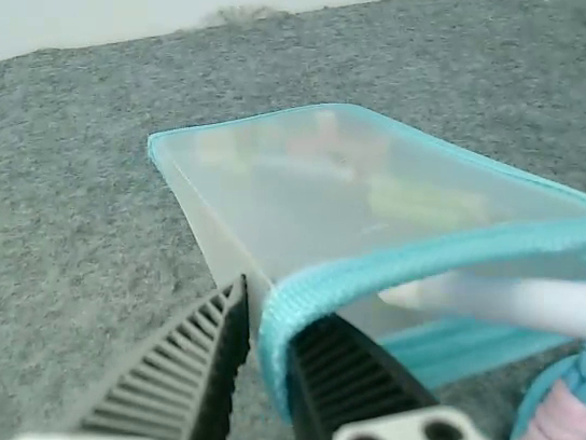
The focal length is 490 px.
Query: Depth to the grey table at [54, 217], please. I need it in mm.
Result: 244 mm.
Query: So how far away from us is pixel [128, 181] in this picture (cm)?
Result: 25.5 cm.
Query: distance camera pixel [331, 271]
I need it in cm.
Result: 11.2 cm.
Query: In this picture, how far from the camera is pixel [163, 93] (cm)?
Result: 29.9 cm.
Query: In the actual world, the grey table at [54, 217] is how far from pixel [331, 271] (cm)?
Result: 18.3 cm.
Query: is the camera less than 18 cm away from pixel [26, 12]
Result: No.
